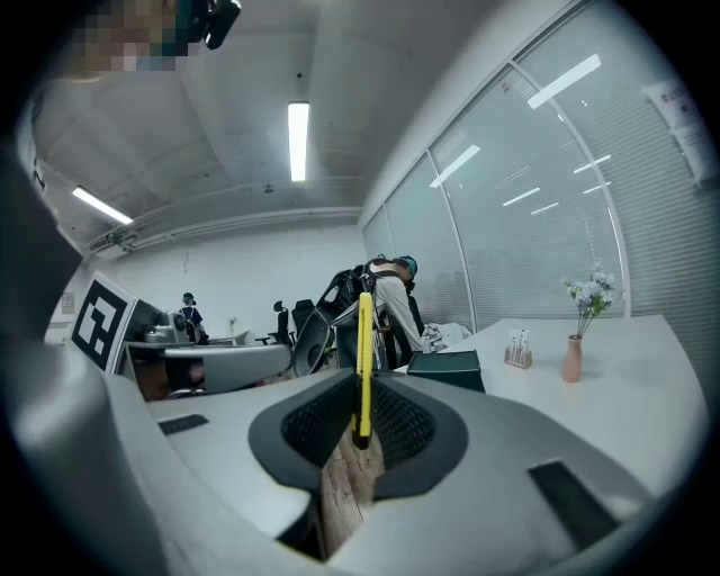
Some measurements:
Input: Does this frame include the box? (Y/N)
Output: Y.
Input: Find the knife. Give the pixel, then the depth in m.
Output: (363, 366), 0.11 m
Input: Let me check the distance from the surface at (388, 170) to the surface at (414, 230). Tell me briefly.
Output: Roughly 1.05 m.
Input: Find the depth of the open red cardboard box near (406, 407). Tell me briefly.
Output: No open red cardboard box in view, so I can't say.
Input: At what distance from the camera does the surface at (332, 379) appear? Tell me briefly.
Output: I'd say 0.09 m.
